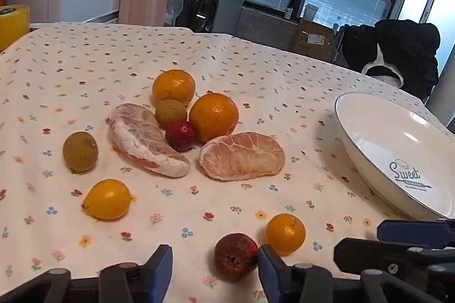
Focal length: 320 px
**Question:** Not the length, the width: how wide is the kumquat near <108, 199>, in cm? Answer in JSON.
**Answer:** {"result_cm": 2.6}

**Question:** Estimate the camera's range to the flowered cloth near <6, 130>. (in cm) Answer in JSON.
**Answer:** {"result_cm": 20.0}

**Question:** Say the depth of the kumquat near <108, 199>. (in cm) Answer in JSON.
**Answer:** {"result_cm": 17.7}

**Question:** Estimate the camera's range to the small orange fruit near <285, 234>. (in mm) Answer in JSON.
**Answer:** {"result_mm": 183}

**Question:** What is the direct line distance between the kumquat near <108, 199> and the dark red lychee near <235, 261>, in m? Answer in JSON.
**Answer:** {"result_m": 0.080}

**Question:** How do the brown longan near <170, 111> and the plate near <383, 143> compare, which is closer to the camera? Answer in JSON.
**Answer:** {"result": "brown longan"}

